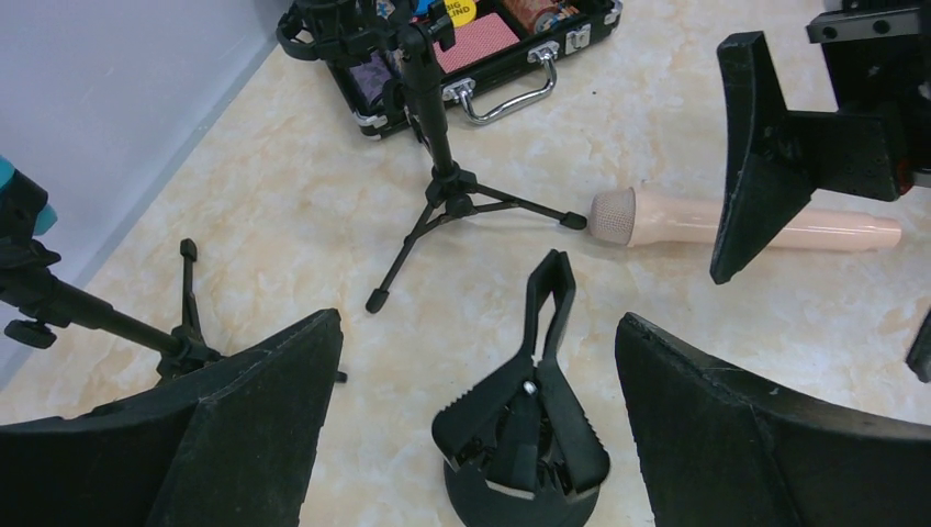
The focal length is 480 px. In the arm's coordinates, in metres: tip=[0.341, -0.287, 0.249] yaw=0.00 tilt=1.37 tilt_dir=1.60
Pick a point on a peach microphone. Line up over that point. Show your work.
Peach microphone: at (671, 217)
Spot straight below the gripper: (516, 439)
Gap right in the image ≈ 0.131 m
Gap up in the image ≈ 0.158 m
Image right, in the arm's axes = (cos(yaw), sin(yaw)) = (cos(0.00), sin(0.00)) = (1.000, 0.000)
Image up, in the arm's axes = (-sin(yaw), cos(yaw)) = (0.000, 1.000)
Move = gap right · image right + gap up · image up = 0.131 · (1.000, 0.000) + 0.158 · (0.000, 1.000) = (0.131, 0.158) m
New position = tip + move = (0.341, -0.287) + (0.131, 0.158) = (0.472, -0.129) m
Distance to move = √(0.131² + 0.158²) = 0.205 m
Already lined up (within 0.02 m)? 0.205 ≥ 0.02, so no
